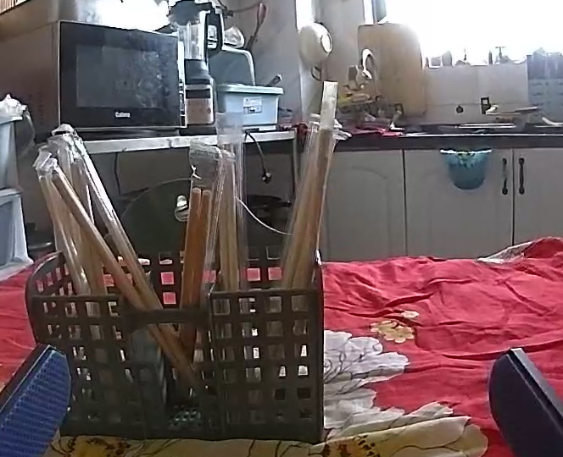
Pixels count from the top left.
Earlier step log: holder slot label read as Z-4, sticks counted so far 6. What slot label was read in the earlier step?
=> The slot label was read as Z-4.
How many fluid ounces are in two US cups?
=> Two US cups equal 16 US fluid ounces.
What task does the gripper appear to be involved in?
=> It seems to be picking up or sorting the sticks held in the container, though the exact step isn't clear.
For this image, is the dark green perforated utensil caddy near column 183, row 357 less than 40 cm away from the camera?
=> Yes
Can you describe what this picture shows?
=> A kitchen scene with a dark slotted basket of chopsticks and clear plastic wrappers in front, two gripper fingers at the lower edges, and a microwave, a blender and pale cabinets behind.
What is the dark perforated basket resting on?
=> The basket is resting on a red cloth with a floral pattern.
